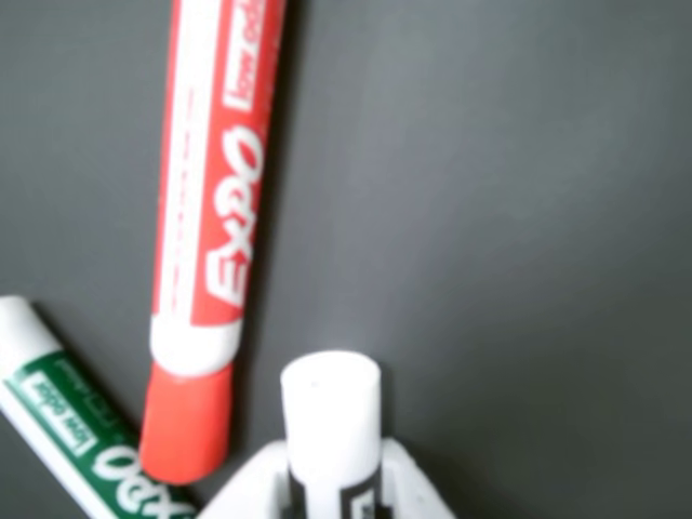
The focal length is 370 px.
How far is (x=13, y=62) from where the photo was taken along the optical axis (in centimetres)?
10.8

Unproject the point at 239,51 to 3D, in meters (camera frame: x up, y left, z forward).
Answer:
(0.040, 0.020, 0.071)

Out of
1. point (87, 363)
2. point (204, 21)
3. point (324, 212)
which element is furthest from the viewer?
point (87, 363)

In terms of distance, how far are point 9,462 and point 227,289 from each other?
0.458 feet

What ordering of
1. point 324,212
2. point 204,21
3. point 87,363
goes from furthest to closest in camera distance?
1. point 87,363
2. point 324,212
3. point 204,21

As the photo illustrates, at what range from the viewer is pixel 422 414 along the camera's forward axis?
0.309 ft

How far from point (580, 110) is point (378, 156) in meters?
0.04

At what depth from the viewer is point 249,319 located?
0.10 m

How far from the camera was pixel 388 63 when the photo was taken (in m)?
0.08

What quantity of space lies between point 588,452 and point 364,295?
2.45 inches

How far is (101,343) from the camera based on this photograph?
11.7cm

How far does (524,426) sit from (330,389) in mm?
49

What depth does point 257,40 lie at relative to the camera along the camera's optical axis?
73 millimetres

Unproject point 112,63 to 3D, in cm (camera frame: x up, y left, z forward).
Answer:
(5.3, 6.1, 9.9)

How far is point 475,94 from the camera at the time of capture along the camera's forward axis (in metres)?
0.08

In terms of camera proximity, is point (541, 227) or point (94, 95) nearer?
point (541, 227)

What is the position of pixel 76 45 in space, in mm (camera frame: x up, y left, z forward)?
(60, 73, 101)

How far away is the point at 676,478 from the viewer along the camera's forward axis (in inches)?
3.21

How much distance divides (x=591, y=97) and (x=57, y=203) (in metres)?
0.14

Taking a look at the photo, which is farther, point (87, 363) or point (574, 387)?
point (87, 363)

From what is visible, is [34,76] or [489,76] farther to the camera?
[34,76]

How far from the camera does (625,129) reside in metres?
0.07

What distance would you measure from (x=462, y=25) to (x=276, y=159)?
4.9 cm
